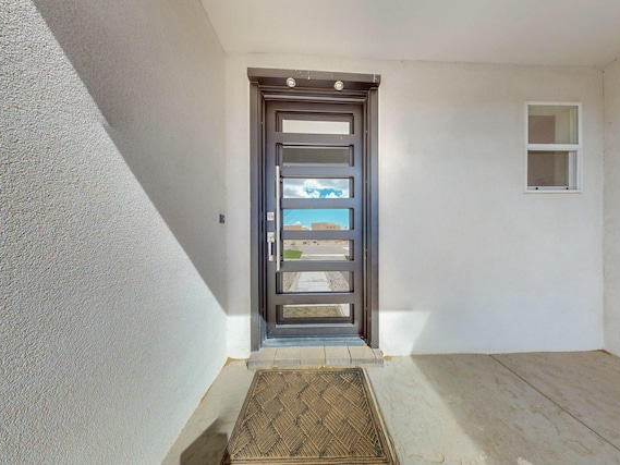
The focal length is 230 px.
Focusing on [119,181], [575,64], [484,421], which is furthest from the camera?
[575,64]

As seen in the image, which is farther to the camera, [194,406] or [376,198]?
[376,198]

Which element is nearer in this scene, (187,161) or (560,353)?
(187,161)

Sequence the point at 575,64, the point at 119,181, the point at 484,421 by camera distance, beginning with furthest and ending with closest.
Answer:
1. the point at 575,64
2. the point at 484,421
3. the point at 119,181

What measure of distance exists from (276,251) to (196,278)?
0.73 meters

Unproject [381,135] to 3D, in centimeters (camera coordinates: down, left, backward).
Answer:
(-88, -66, -203)

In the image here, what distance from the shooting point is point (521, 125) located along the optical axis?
6.65 ft

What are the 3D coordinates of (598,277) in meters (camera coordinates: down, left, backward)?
(0.42, -2.74, -2.05)

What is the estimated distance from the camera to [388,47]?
1.88m

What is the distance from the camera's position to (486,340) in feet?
6.76

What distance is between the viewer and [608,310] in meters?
2.02

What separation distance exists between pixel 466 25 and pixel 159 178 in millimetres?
2370

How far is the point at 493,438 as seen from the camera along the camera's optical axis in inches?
49.4

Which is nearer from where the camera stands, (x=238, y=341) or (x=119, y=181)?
(x=119, y=181)

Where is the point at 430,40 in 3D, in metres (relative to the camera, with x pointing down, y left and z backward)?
(-1.55, -0.99, -1.80)

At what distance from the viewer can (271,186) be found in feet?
7.02

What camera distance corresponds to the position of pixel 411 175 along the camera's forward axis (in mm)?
2047

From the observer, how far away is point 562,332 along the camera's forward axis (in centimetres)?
206

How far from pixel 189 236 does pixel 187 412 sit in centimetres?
106

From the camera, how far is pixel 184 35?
1395mm

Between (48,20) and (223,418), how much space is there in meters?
1.95

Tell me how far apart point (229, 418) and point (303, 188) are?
1786mm

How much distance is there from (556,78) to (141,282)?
3.63 metres
